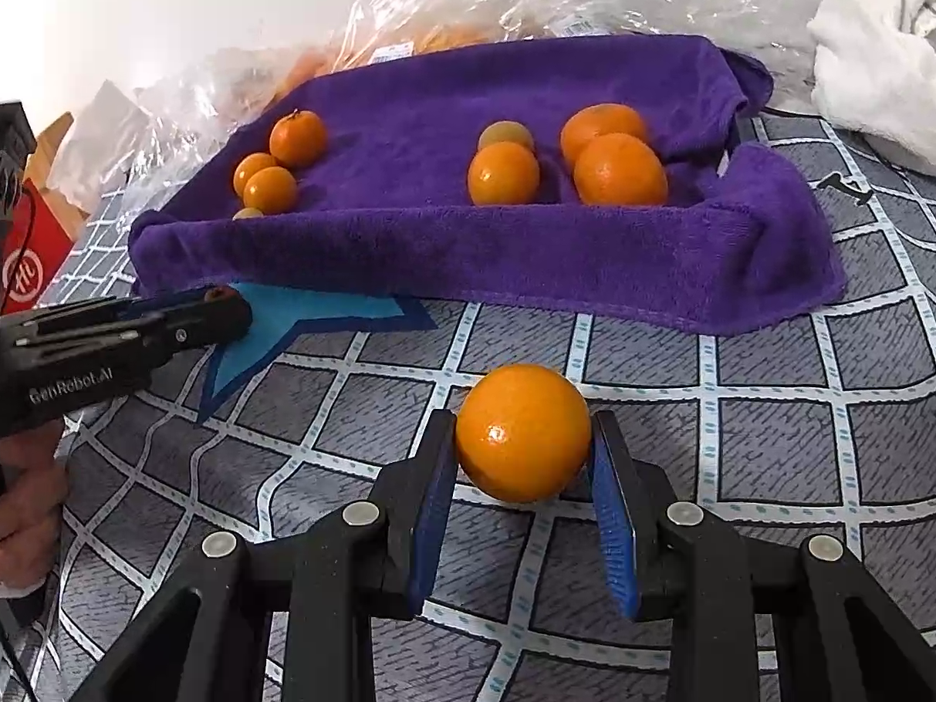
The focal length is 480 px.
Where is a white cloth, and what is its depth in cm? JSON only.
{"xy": [880, 51], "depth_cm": 17.4}
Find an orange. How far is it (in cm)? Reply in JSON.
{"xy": [523, 423], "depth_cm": 10.2}
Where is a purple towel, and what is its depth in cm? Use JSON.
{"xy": [738, 253], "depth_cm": 13.7}
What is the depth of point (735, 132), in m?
0.186
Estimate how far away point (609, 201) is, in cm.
16.7
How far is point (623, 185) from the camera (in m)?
0.164
